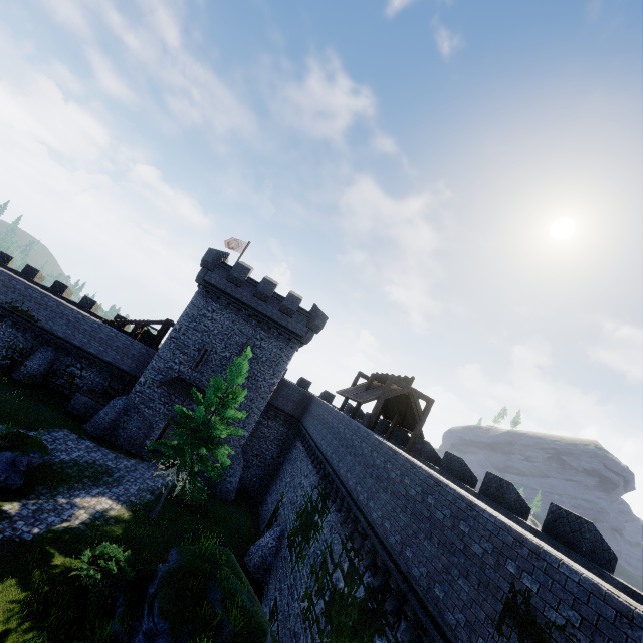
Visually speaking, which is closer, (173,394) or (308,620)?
(308,620)

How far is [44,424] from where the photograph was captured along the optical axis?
839 inches

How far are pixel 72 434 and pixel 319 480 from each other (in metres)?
17.4

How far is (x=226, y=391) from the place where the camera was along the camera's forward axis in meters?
19.4

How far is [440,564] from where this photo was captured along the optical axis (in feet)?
25.5

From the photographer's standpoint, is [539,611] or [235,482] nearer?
[539,611]

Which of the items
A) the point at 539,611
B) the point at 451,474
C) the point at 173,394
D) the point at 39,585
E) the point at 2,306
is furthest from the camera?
the point at 2,306

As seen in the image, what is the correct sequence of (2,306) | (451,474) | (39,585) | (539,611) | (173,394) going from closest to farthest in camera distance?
1. (539,611)
2. (39,585)
3. (451,474)
4. (173,394)
5. (2,306)

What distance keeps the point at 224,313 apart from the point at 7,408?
15095 millimetres

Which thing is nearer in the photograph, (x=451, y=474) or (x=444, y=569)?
(x=444, y=569)

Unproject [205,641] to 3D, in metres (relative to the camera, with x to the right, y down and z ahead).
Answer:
(-3.24, 8.93, 8.97)

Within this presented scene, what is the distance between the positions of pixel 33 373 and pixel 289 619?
27.0 m

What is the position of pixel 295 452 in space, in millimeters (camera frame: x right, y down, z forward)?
(-2162, 11062, 27125)

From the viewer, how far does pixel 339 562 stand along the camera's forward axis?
12.7 m

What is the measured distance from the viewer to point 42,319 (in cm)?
2750

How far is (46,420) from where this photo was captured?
22.0 m

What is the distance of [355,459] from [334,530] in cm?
313

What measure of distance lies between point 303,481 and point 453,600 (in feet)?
51.4

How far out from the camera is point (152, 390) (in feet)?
84.5

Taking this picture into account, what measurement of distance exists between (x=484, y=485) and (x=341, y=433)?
25.2ft

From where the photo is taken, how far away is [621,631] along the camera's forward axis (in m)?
4.51

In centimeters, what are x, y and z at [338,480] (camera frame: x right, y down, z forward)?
(82, 783, 1581)

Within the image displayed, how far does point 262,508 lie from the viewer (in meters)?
27.2
